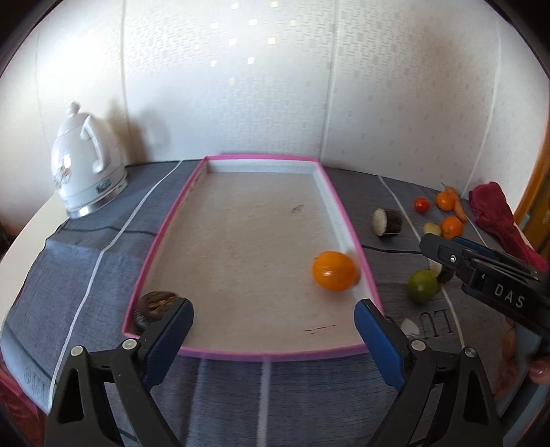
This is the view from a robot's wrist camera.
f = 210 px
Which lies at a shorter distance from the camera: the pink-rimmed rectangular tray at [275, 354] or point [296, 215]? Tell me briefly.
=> The pink-rimmed rectangular tray at [275, 354].
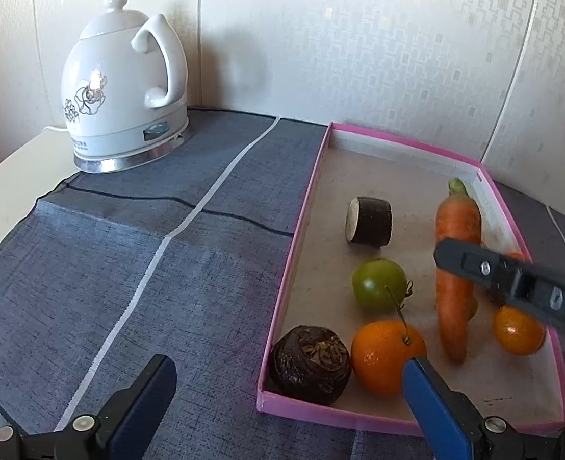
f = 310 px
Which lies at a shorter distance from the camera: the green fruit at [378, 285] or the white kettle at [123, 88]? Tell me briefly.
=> The green fruit.
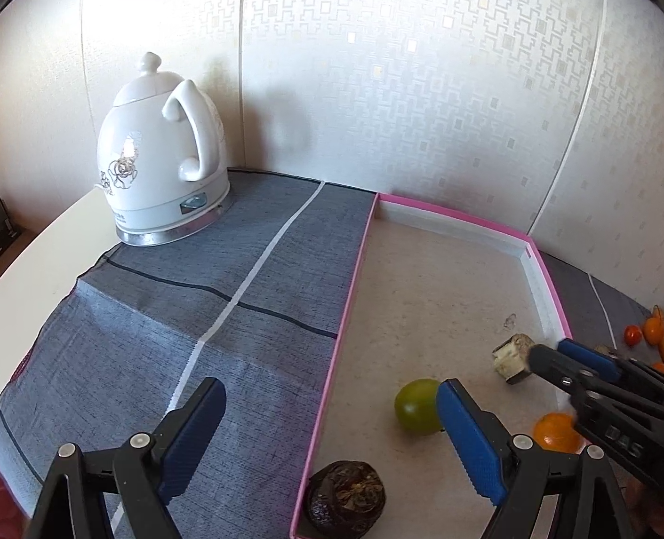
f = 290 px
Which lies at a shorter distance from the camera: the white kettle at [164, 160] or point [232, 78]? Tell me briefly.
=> The white kettle at [164, 160].
